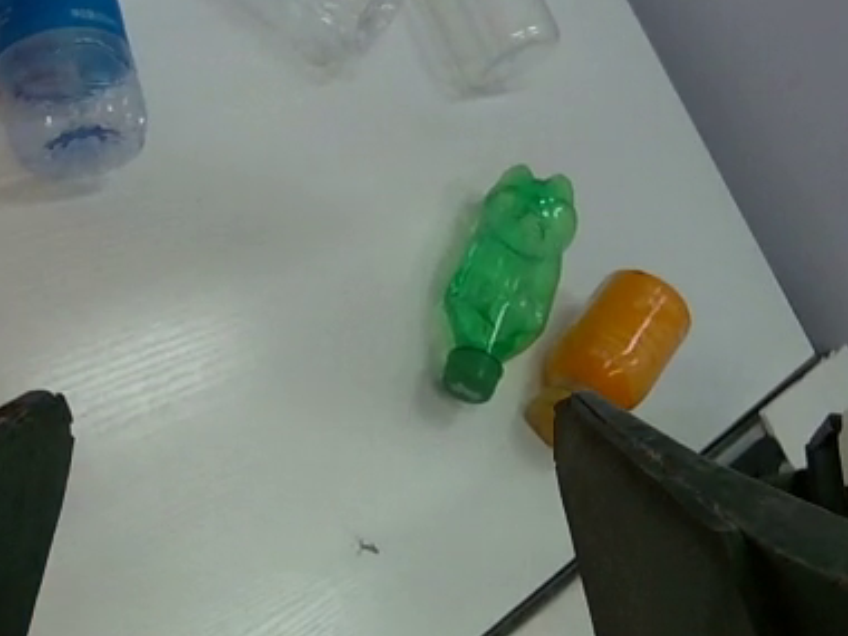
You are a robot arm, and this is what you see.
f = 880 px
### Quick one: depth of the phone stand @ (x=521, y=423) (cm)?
Not in view

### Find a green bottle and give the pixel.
(x=507, y=280)

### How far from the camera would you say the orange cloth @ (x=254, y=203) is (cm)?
Not found

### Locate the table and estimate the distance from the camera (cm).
(x=184, y=418), 40.6 cm

